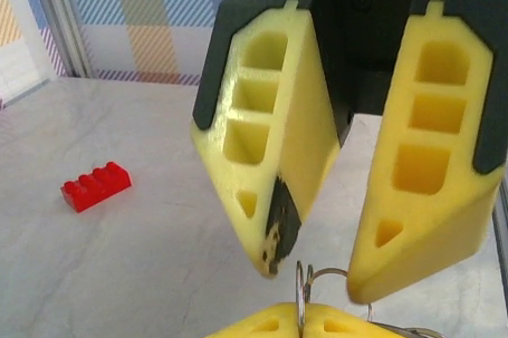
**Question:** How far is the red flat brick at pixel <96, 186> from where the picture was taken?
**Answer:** 46.5 cm

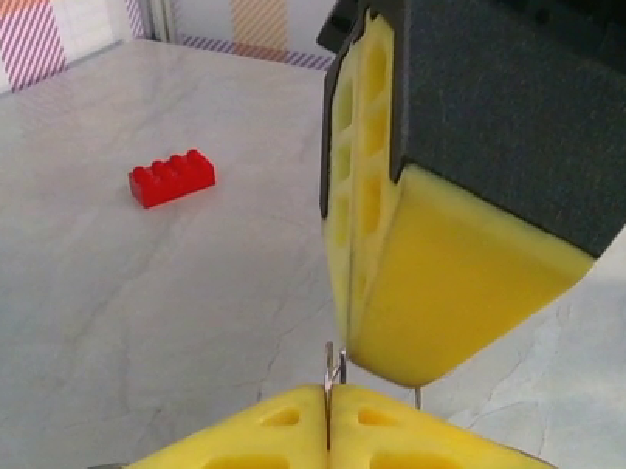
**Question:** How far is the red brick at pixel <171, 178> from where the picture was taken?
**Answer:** 49.2 cm

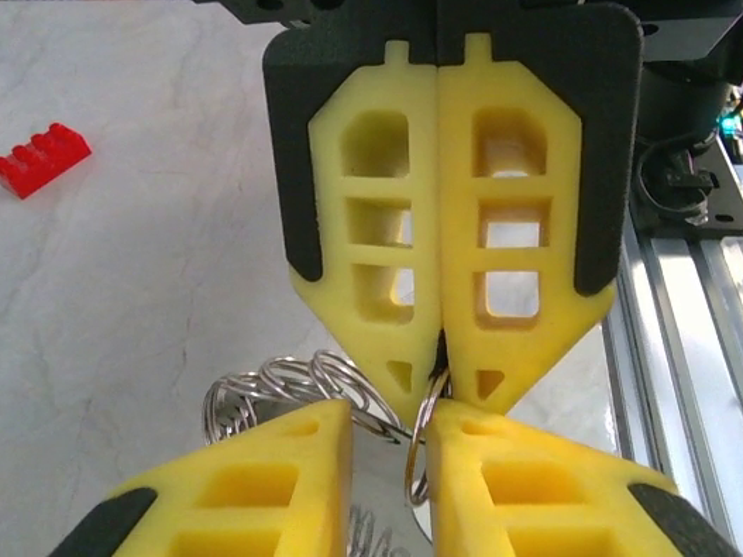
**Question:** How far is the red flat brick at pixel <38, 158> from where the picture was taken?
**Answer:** 42.2 cm

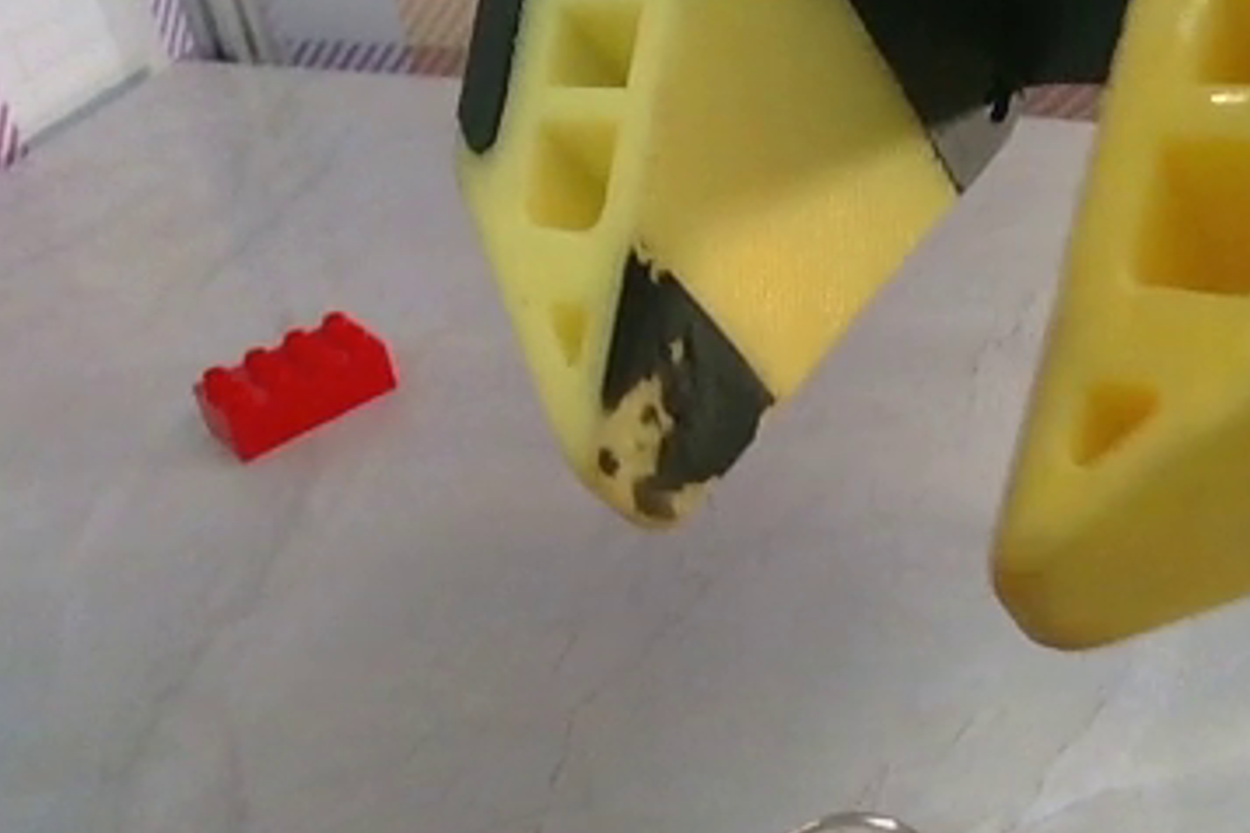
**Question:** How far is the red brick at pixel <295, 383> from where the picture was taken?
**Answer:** 48.8 cm

